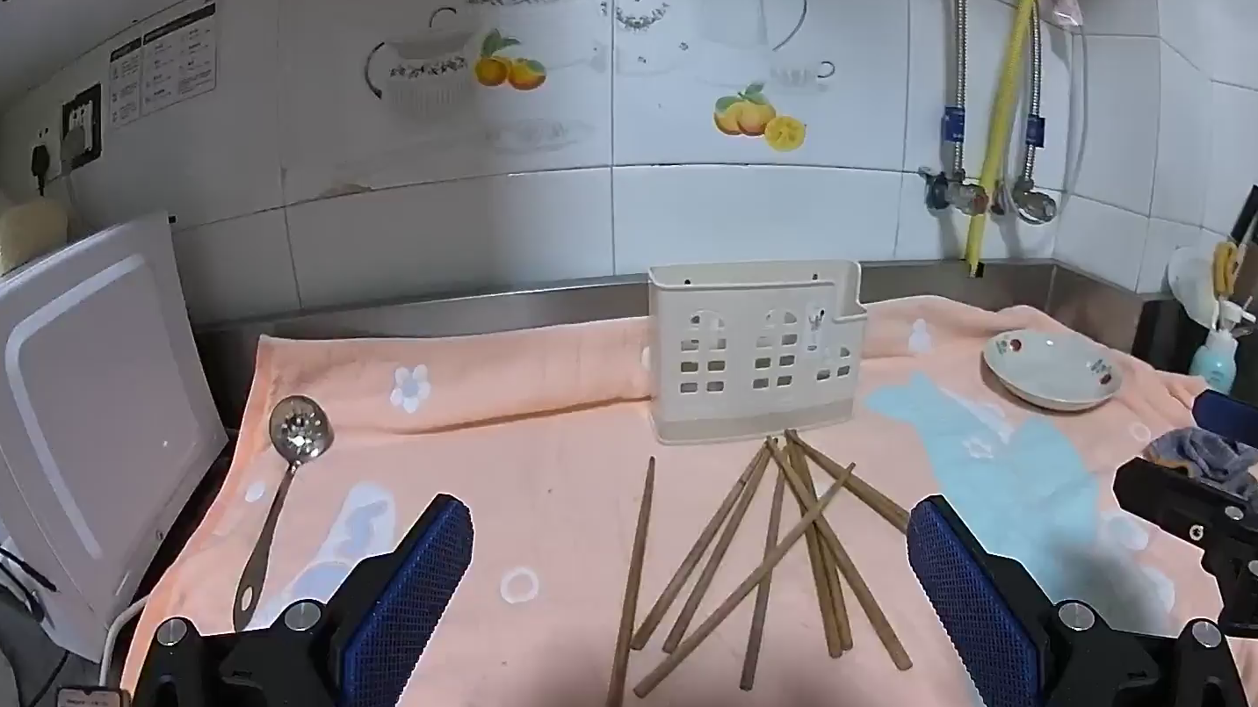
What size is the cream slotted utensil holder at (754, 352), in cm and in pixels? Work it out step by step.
Actual span ≈ 15.5 cm
Edges: (756, 261), (762, 435)
Apparent span = √((762 − 756)² + (435 − 261)²) = 174 px
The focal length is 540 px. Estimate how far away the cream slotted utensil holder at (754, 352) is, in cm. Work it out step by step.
Depth = focal length × actual span / apparent span = 540 × 15.5 / 174 = 48.1 cm
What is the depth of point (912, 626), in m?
0.276
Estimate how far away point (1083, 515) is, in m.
0.344
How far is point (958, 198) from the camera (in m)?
0.541
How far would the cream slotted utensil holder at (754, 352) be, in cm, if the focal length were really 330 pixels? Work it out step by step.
Depth = focal length × actual span / apparent span = 330 × 15.5 / 174 = 29.4 cm
